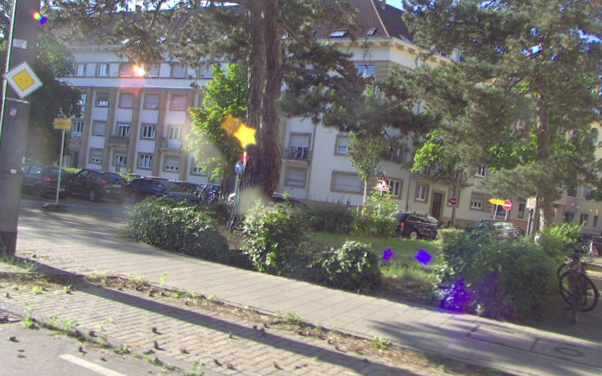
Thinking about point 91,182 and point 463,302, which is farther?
point 91,182

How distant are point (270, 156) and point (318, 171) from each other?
3372 centimetres

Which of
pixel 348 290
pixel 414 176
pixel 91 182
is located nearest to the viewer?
pixel 348 290

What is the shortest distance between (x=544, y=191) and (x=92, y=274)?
18387 mm

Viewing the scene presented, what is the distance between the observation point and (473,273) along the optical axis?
749 centimetres

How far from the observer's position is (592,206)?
6415 centimetres

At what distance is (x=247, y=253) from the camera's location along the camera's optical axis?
32.0 feet

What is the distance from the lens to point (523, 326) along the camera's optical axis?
7057 mm

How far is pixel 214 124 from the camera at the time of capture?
35504 mm

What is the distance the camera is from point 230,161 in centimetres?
3690

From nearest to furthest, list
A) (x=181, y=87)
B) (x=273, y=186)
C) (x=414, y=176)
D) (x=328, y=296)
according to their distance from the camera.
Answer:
1. (x=328, y=296)
2. (x=273, y=186)
3. (x=414, y=176)
4. (x=181, y=87)

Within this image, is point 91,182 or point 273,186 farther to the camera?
point 91,182

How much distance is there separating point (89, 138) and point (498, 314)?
60.9m

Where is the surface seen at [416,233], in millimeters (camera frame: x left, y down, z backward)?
(-5644, 2117, -25508)

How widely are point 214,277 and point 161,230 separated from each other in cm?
273

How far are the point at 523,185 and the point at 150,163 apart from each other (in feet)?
144

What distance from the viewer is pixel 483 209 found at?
52638mm

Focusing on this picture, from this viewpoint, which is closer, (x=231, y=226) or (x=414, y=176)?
(x=231, y=226)

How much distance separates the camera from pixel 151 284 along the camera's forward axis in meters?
7.64

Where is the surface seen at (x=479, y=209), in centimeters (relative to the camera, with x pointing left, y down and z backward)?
(-1795, 207, -5269)

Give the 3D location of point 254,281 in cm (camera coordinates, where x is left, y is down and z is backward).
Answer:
(75, 146, -853)

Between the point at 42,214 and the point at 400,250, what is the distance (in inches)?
430

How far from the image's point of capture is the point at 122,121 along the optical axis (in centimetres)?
5927
